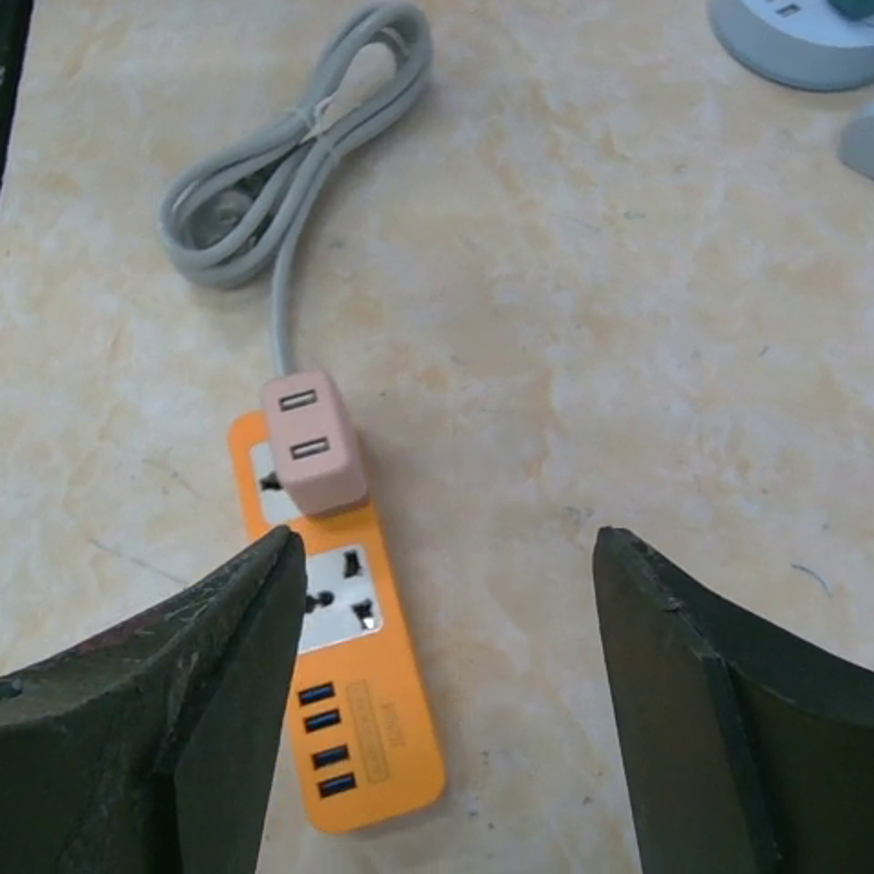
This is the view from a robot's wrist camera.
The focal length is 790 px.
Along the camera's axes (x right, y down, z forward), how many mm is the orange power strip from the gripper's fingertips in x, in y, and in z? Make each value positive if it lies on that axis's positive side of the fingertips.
(-37, 73, 125)
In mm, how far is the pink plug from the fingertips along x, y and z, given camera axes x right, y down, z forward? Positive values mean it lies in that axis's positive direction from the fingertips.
(-48, -20, 112)
